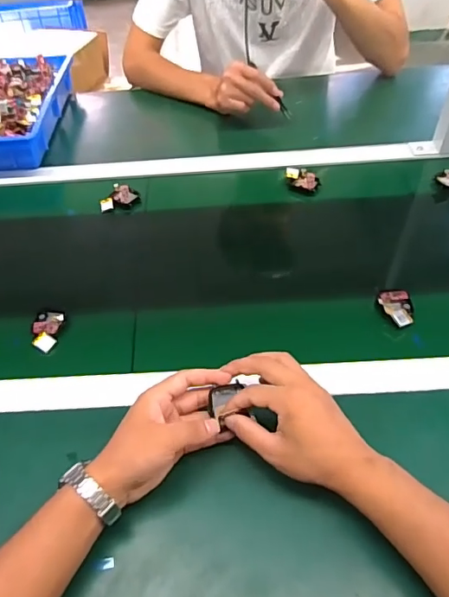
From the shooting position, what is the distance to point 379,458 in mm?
399

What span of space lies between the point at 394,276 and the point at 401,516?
699mm

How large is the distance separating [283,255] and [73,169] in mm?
515

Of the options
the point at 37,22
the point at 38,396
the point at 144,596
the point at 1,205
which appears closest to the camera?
the point at 144,596

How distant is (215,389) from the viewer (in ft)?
1.480

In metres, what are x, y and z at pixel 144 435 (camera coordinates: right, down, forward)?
(-0.067, 0.114, 0.389)

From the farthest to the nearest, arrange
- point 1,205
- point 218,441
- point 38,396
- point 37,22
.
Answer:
1. point 37,22
2. point 1,205
3. point 38,396
4. point 218,441

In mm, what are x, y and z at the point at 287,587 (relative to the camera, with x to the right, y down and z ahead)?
(51, 233, 376)

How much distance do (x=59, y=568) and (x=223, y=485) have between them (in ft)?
0.505

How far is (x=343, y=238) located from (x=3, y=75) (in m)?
0.758

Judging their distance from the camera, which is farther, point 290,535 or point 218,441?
point 218,441

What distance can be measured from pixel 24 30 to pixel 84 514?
8.526 ft

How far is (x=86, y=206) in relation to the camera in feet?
2.843

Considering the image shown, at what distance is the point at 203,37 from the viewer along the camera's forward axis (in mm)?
1021

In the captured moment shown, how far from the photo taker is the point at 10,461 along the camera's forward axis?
1.503ft

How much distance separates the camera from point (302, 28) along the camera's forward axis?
3.266 ft

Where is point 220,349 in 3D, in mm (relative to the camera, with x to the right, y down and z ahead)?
(-6, 68, 627)

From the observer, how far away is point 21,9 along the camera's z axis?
2.317 metres

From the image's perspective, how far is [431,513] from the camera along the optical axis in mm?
361

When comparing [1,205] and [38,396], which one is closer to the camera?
[38,396]

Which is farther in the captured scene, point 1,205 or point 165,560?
point 1,205

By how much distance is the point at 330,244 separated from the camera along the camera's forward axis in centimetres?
109.0

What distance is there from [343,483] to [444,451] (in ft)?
0.485
